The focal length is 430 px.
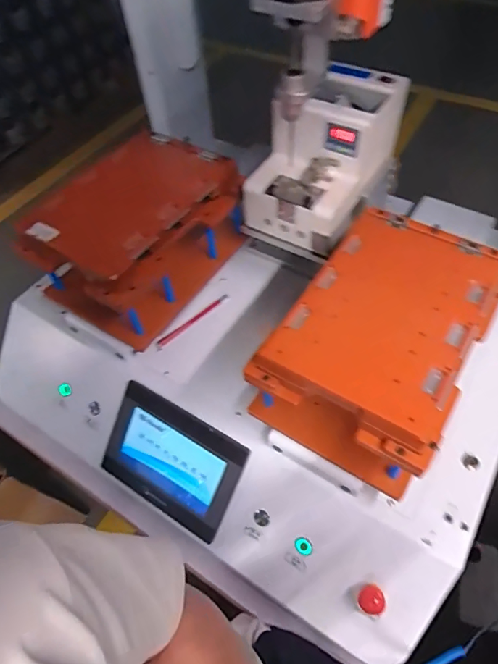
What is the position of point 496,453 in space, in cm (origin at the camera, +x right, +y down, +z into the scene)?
(29.5, 14.6, 50.2)

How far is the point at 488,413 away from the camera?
533 mm

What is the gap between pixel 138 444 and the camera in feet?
1.946

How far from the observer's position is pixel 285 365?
398 millimetres

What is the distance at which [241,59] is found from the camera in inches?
29.76

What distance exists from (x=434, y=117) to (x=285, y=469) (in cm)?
221.2

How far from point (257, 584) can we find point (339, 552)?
0.129 metres

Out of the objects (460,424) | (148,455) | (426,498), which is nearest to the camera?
(426,498)

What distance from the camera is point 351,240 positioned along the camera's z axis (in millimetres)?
493

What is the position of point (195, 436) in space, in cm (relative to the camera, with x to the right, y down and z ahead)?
(-7.1, 13.9, 56.4)

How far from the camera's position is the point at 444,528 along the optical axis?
45.7 cm

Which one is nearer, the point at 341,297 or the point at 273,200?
the point at 341,297

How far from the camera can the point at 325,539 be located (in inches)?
19.50

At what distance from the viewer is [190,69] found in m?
0.736

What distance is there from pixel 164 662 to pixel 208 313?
43.0cm

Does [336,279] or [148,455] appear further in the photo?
[148,455]

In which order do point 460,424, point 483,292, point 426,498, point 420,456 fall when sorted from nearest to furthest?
point 420,456 < point 483,292 < point 426,498 < point 460,424

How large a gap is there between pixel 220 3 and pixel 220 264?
371mm

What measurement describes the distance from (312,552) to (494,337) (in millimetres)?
384

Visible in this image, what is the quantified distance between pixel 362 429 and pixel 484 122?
2266 mm

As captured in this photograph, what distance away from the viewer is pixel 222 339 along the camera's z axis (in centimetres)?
62.9

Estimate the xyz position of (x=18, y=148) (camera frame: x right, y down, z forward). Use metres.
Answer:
(-1.049, -0.834, 2.007)

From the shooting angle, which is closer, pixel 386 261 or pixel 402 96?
pixel 386 261
